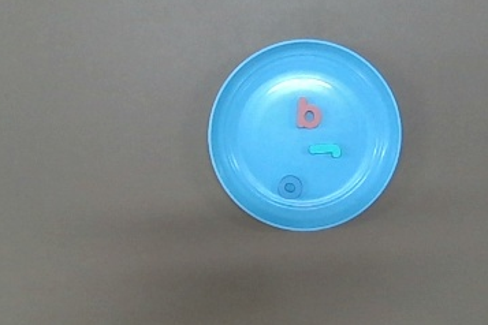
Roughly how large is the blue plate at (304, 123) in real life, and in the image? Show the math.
True size ≈ 19.7 cm
Edges: (208, 135), (401, 135)
Apparent size = 401 - 208 = 193 px
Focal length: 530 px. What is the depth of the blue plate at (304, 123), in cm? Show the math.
Depth = focal length * true size / apparent size = 530 * 19.7 / 193 = 54.1 cm
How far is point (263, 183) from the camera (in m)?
0.568
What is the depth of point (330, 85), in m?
0.554
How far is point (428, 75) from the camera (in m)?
0.556
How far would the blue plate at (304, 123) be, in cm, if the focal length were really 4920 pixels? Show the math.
Depth = focal length * true size / apparent size = 4920 * 19.7 / 193 = 502.2 cm
